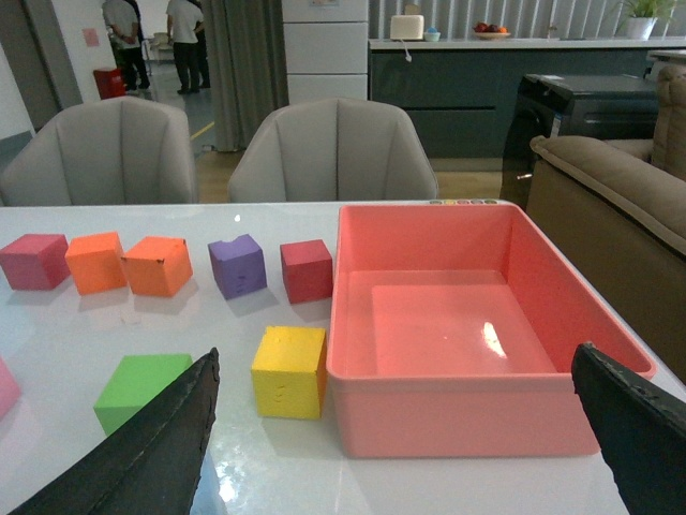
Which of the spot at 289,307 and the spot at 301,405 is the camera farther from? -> the spot at 289,307
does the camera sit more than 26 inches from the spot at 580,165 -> yes
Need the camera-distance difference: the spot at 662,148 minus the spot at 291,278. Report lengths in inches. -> 34.8 inches
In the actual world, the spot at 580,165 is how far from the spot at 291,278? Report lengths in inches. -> 49.3 inches
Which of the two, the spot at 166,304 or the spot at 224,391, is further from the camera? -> the spot at 166,304
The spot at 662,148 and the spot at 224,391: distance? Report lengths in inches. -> 64.8 inches
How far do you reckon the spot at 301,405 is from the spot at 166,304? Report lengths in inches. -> 11.1 inches
